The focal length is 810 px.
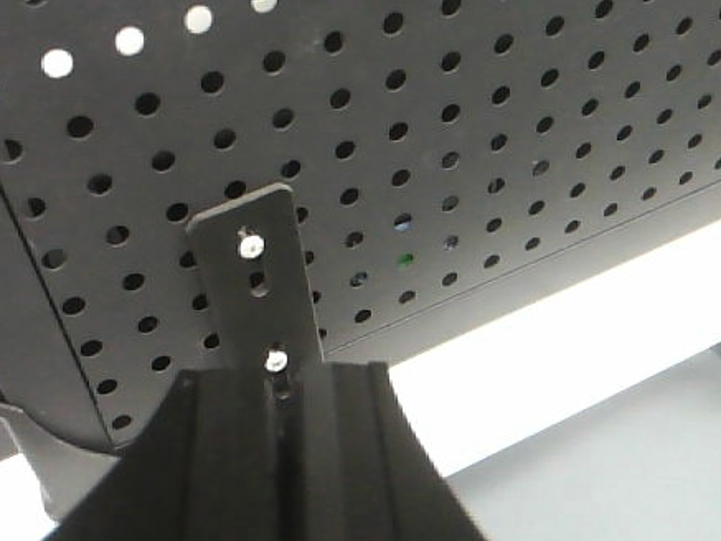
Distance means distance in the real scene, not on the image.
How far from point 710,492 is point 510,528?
0.274 m

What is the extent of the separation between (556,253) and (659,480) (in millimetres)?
990

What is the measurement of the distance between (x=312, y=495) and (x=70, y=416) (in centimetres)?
15.7

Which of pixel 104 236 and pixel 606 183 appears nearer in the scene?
pixel 104 236

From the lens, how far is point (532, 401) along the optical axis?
0.935 ft

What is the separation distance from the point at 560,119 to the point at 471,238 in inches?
1.73

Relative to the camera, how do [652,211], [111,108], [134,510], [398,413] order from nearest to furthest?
[134,510]
[398,413]
[111,108]
[652,211]

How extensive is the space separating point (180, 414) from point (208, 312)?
13.1 centimetres

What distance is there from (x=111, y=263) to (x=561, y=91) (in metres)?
0.135

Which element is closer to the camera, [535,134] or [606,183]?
[535,134]

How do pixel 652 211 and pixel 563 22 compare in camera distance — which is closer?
pixel 563 22

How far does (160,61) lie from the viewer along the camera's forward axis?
0.571 feet

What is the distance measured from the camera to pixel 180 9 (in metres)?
0.170

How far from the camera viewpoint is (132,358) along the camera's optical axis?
0.218 meters

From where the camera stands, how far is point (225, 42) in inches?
7.04

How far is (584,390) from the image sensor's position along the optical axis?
0.952ft

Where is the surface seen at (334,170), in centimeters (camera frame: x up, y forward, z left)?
(2.6, 21.4, 0.7)

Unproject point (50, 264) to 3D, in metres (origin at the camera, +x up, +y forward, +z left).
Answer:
(0.001, 0.192, 0.075)

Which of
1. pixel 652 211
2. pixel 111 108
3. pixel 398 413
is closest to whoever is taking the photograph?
pixel 398 413

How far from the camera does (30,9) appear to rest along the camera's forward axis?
155 millimetres

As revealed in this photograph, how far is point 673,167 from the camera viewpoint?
0.934 ft

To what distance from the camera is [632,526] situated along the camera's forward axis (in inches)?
43.30

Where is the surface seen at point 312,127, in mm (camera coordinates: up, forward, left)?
(36, 203, 12)
